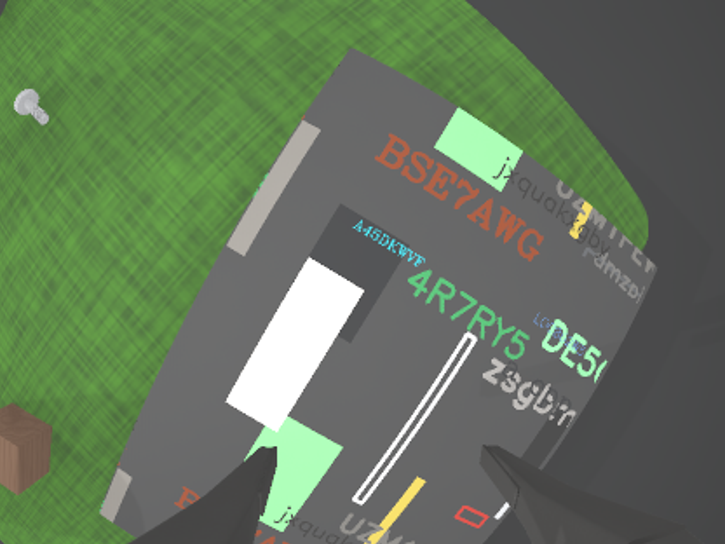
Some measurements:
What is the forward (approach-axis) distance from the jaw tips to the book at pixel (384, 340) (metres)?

0.028 m

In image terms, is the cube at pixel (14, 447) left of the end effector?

Yes

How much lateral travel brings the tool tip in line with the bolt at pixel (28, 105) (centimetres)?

17.1 cm left

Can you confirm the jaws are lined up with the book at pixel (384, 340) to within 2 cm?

No

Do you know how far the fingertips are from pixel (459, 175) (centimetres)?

10.1 cm

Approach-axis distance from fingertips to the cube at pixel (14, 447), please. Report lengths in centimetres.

2.7 cm

